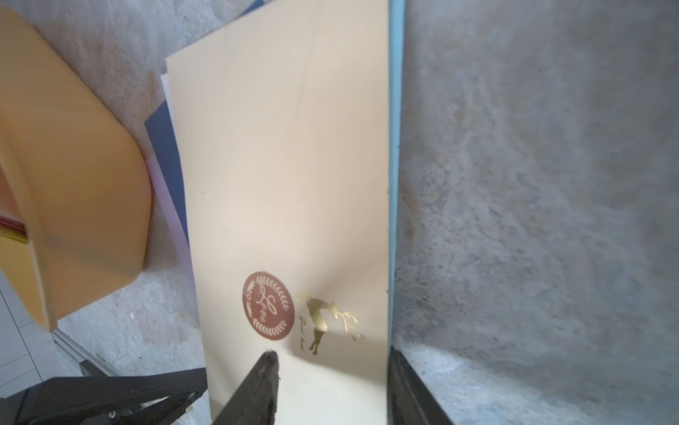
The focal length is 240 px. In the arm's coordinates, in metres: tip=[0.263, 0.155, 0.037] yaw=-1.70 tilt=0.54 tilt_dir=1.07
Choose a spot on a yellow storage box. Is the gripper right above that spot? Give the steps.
Yellow storage box: pixel (80, 184)
Going straight down, the gripper lands at: (338, 348)
Error right in the image ≈ -0.163 m
Error up in the image ≈ 0.058 m
Image right, in the arm's axes = (cos(yaw), sin(yaw)) = (cos(-1.70), sin(-1.70)) = (-0.129, -0.992)
Image up, in the arm's axes = (-sin(yaw), cos(yaw)) = (0.992, -0.129)
Move = error right × image right + error up × image up = -0.163 × (-0.129, -0.992) + 0.058 × (0.992, -0.129) = (0.079, 0.154) m
Target = tip + move = (0.263, 0.155) + (0.079, 0.154) = (0.342, 0.309) m
Length of the move = √(0.079² + 0.154²) = 0.173 m
Lined up (within 0.02 m)? 0.173 ≥ 0.02, so no
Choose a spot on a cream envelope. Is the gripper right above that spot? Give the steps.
Cream envelope: pixel (287, 166)
Going straight down, the gripper lands at: (338, 348)
Error right in the image ≈ -0.025 m
Error up in the image ≈ 0.069 m
Image right, in the arm's axes = (cos(yaw), sin(yaw)) = (cos(-1.70), sin(-1.70)) = (-0.129, -0.992)
Image up, in the arm's axes = (-sin(yaw), cos(yaw)) = (0.992, -0.129)
Move = error right × image right + error up × image up = -0.025 × (-0.129, -0.992) + 0.069 × (0.992, -0.129) = (0.072, 0.016) m
Target = tip + move = (0.263, 0.155) + (0.072, 0.016) = (0.335, 0.171) m
Length of the move = √(0.072² + 0.016²) = 0.074 m
Lined up (within 0.02 m)? 0.074 ≥ 0.02, so no
